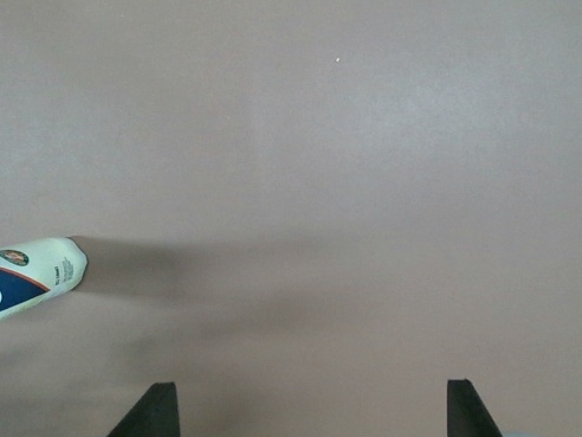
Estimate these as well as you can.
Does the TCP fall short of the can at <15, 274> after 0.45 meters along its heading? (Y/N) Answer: N
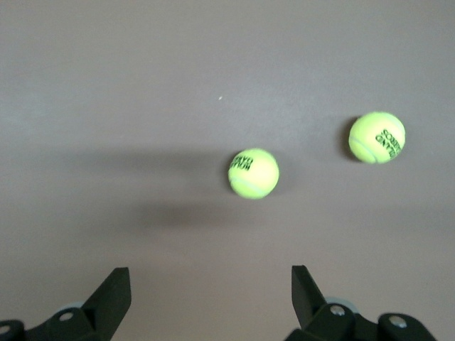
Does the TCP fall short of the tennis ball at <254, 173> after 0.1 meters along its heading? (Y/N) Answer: Y
